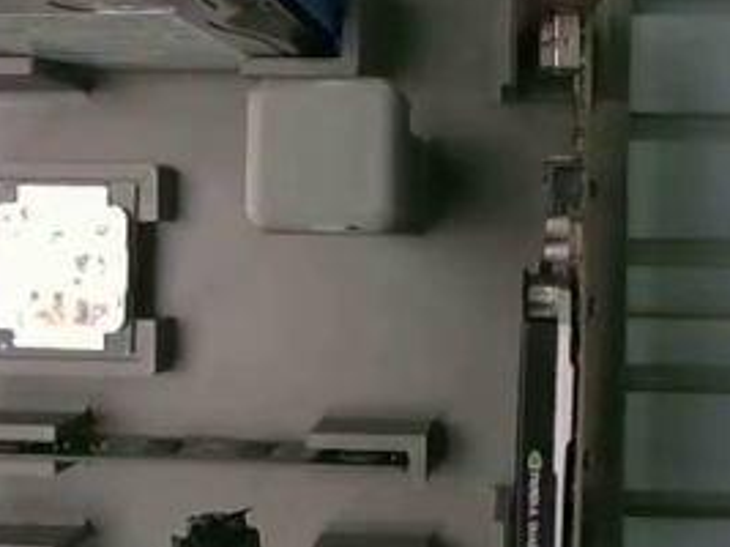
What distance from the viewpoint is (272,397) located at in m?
0.348

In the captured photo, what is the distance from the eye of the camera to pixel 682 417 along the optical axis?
334 mm

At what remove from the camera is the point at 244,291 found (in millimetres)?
349

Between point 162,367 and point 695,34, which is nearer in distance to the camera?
point 695,34

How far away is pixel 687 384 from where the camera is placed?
1.094ft

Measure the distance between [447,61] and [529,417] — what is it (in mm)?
126

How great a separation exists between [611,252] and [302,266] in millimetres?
97

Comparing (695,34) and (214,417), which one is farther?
(214,417)

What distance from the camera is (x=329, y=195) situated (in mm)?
200

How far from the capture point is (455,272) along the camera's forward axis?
33.8 cm

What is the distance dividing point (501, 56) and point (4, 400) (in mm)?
193

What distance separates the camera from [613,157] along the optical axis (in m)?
0.324

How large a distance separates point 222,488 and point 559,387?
0.135m

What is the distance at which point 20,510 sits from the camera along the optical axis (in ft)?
1.186

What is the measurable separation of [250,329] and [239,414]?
0.088 feet

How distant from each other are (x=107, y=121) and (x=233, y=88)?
0.137 ft

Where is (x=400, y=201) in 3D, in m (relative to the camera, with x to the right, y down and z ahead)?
(0.007, -0.014, 0.201)

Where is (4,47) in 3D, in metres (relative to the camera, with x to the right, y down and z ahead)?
(-0.099, -0.063, 0.308)

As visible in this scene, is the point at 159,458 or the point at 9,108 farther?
the point at 9,108

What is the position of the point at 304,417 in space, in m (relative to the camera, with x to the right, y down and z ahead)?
(-0.018, 0.045, 0.347)

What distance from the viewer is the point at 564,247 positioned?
0.864 ft
